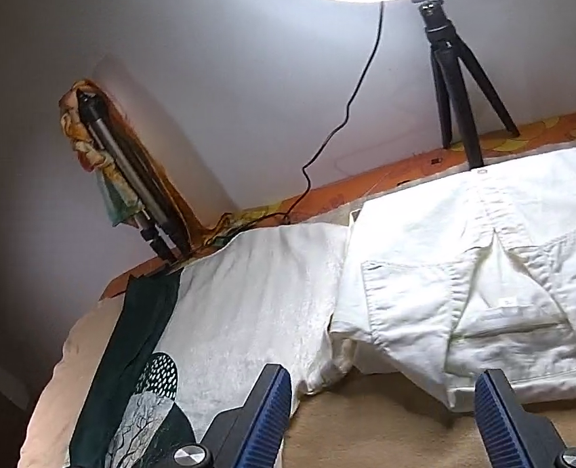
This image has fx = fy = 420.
<question>Nearer to camera: the small tripod at (451, 69), or pixel (212, 280)?</question>
<answer>Closer: the small tripod at (451, 69)</answer>
<question>Is the folded tripod at (140, 177) more in the foreground than pixel (168, 436)? Return a boolean.</question>
<answer>false</answer>
<question>how far is pixel (489, 246) from the small tripod at (451, 69) in real life
Give it in mm.</question>
<answer>I'd say 219 mm.</answer>
<question>How far would I have to move to get from the folded tripod at (140, 177) to pixel (244, 179) in a straight line in mm?</question>
<answer>It's about 165 mm.</answer>
